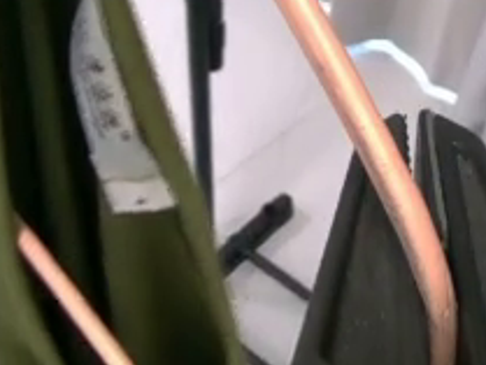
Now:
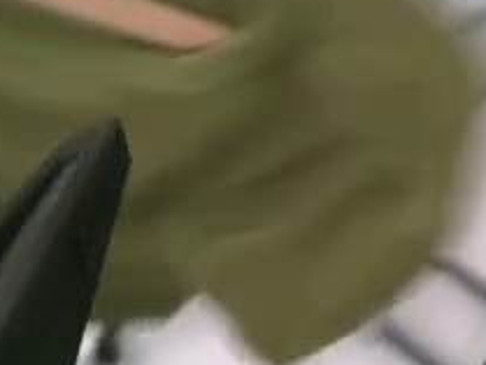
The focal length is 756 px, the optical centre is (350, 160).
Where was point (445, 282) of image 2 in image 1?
out of view
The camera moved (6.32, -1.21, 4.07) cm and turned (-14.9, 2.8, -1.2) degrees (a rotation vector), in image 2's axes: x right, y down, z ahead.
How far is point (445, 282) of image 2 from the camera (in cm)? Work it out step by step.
Match in image 1: out of view, so can't triangulate
Estimated depth ~ 116.2 cm
